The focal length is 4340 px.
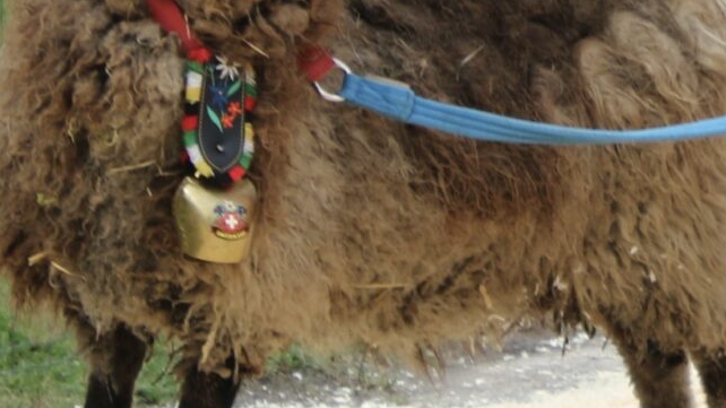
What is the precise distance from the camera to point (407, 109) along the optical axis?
772 centimetres

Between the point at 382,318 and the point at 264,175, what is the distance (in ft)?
2.40

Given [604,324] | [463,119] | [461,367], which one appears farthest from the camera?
[461,367]

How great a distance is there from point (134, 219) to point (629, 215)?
1448 millimetres

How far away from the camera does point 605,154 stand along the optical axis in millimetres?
8729

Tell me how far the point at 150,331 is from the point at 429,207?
0.61m

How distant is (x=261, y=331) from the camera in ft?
26.3

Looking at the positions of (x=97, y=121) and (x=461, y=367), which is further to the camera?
(x=461, y=367)

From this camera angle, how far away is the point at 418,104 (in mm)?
7697

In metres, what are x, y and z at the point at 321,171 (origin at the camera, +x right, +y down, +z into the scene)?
(-0.08, -0.06, 7.97)

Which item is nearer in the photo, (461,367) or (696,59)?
(696,59)

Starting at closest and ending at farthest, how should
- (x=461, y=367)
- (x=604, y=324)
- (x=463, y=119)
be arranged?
1. (x=463, y=119)
2. (x=604, y=324)
3. (x=461, y=367)

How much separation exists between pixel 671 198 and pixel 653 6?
420mm

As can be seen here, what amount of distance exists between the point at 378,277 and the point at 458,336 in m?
0.62

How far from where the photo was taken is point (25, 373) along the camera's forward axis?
1102cm

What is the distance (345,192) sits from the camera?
806cm

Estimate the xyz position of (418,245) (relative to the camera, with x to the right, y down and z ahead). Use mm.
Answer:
(107, 80, 8315)

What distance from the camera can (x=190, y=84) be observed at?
7.70m

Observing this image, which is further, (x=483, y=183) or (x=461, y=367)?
(x=461, y=367)

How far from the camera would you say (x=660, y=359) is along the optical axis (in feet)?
29.8

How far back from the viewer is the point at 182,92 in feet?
25.2

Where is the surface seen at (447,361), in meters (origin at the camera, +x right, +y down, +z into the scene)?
(0.23, 0.43, 11.77)

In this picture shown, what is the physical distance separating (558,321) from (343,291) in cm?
100
